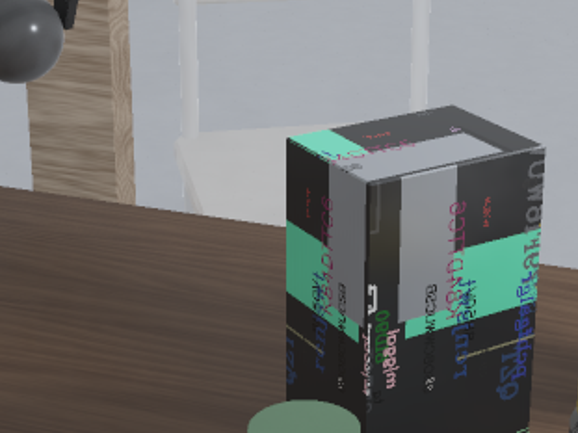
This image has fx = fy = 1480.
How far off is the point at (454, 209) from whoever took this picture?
24.5 inches
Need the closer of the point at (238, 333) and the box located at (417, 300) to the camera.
the box located at (417, 300)
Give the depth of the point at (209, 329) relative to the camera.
33.6 inches
